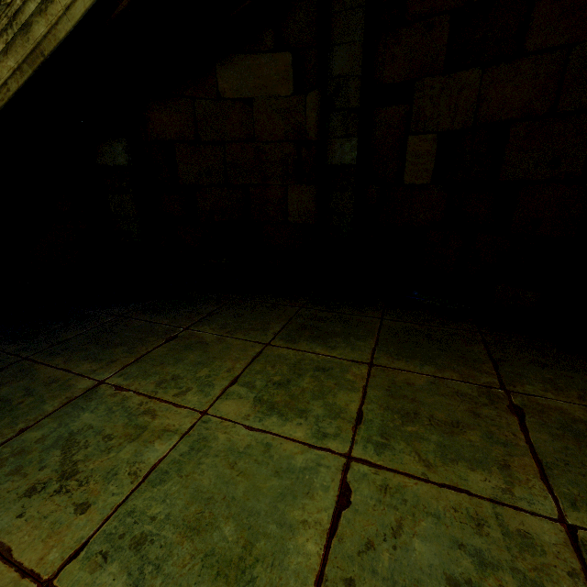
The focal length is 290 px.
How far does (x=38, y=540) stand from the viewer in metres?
1.46

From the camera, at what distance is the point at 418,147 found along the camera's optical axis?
13.2 feet

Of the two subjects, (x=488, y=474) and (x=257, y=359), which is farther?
(x=257, y=359)

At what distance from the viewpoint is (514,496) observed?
64.8 inches

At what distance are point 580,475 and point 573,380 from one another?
1.20m

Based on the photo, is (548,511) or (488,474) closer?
(548,511)

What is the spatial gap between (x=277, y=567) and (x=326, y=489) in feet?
1.49

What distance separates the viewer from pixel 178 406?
7.70ft

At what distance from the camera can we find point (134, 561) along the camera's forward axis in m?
1.38

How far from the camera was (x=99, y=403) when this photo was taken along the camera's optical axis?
2396 mm

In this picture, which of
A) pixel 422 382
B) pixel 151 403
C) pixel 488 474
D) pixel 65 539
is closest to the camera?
pixel 65 539

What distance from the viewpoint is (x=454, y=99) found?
3.64m

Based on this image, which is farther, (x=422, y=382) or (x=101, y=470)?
(x=422, y=382)

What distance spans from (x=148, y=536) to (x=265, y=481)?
64 centimetres

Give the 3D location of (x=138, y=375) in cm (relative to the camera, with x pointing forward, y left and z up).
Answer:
(274, 144, -77)

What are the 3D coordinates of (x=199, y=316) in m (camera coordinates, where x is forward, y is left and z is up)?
(3.97, 1.27, -0.32)

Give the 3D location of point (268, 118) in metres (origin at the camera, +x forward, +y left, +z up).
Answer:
(4.55, 0.39, 2.71)

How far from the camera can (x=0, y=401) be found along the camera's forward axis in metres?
2.43

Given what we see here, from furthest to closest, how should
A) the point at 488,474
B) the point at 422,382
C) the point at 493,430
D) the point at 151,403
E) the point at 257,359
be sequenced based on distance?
1. the point at 257,359
2. the point at 422,382
3. the point at 151,403
4. the point at 493,430
5. the point at 488,474

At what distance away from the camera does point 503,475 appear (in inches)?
69.6

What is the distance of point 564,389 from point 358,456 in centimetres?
200

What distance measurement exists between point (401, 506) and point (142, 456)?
5.28ft

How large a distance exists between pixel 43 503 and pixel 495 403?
311 centimetres
